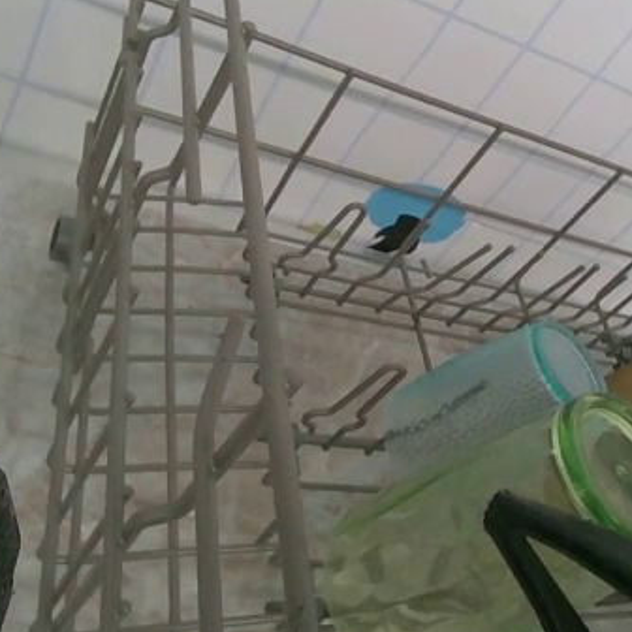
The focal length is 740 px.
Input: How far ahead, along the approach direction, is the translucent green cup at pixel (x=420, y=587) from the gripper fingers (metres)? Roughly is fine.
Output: 0.13 metres
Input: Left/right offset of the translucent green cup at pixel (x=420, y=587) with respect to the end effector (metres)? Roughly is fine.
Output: Right by 0.02 metres
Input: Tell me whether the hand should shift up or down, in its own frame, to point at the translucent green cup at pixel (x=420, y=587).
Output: Down
